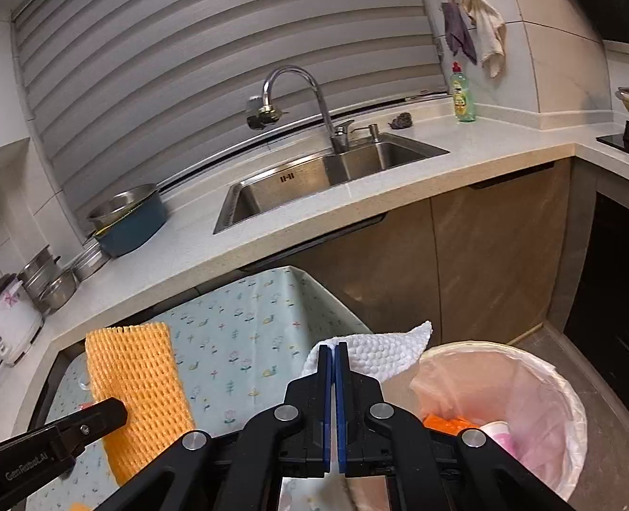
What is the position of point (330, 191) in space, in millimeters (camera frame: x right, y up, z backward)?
(33, 132, -599)

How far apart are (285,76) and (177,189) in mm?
569

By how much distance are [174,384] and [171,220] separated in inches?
34.54

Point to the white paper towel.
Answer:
(379, 350)

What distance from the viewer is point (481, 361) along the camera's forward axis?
11.60 inches

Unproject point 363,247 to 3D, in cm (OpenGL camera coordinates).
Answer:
(9.7, 1.6, -58.8)

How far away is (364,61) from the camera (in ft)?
3.041

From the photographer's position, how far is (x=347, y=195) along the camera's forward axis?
55.6 cm

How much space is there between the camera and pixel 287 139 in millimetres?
1011

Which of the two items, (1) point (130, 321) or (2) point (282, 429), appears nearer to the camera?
(2) point (282, 429)

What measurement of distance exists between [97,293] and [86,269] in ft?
0.871

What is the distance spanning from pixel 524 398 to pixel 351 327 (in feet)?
1.305

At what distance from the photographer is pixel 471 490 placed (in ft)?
0.145

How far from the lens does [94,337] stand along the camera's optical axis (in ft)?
0.520

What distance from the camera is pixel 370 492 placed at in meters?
0.216

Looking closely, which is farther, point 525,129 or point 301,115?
point 301,115

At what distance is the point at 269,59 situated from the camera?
0.871m

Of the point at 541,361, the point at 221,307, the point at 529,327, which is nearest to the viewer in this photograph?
the point at 541,361
